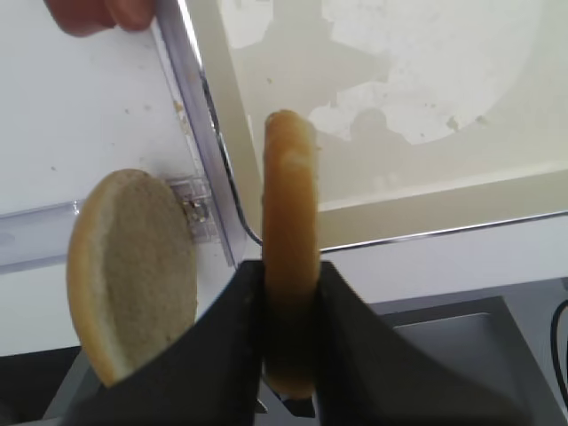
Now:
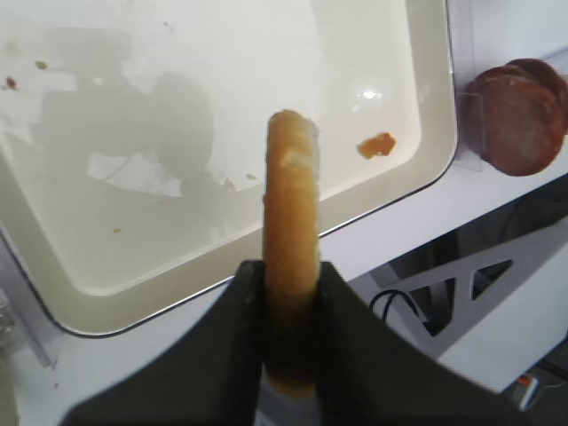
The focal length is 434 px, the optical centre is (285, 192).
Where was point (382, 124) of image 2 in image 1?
out of view
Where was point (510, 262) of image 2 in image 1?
out of view
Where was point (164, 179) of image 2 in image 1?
[380, 103]
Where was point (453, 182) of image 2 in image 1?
out of view
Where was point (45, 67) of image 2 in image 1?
out of view
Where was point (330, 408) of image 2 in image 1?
on the gripper
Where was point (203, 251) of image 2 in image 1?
[398, 195]
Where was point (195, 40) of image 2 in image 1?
out of view
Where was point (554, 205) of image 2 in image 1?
out of view
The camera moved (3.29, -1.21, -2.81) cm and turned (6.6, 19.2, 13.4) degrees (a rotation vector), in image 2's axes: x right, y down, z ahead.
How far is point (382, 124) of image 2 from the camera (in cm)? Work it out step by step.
Match in image 1: out of view, so can't triangulate
Depth ≈ 28.3 cm
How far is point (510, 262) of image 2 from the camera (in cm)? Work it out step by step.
Match in image 1: out of view, so can't triangulate
Depth ≈ 41.9 cm
